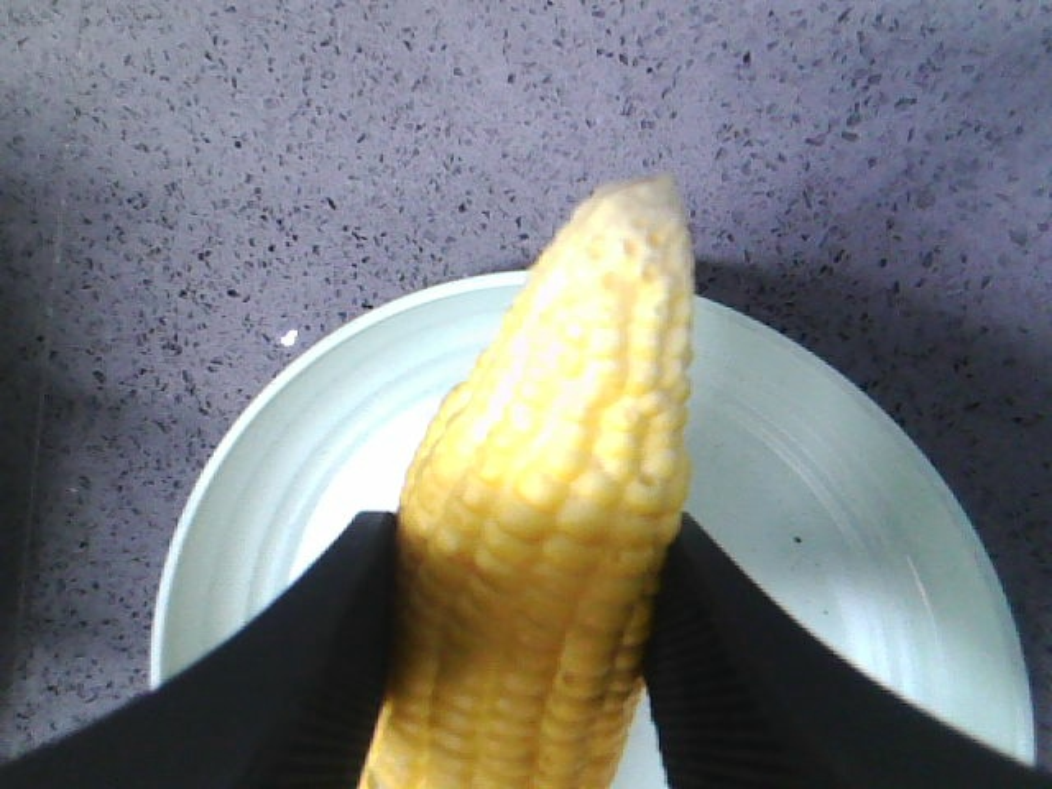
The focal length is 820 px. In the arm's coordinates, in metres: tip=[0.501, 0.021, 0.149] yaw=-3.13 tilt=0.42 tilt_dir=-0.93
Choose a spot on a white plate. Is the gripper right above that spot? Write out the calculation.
White plate: at (812, 489)
Where the gripper would land: (528, 574)
Error right in the picture: about 0.046 m
Error up in the picture: about 0.003 m
Picture right, in the arm's axes = (cos(yaw), sin(yaw)) = (cos(-3.13), sin(-3.13)) = (-1.000, -0.012)
Picture up, in the arm's axes = (-sin(yaw), cos(yaw)) = (0.012, -1.000)
Move = error right * picture right + error up * picture up = 0.046 * (-1.000, -0.012) + 0.003 * (0.012, -1.000) = (-0.046, -0.004) m
Goal = tip + move = (0.501, 0.021) + (-0.046, -0.004) = (0.455, 0.017) m
Length of the move = sqrt((-0.046)^2 + (-0.004)^2) = 0.046 m
Lined up (within 0.02 m)? 0.046 >= 0.02, so no
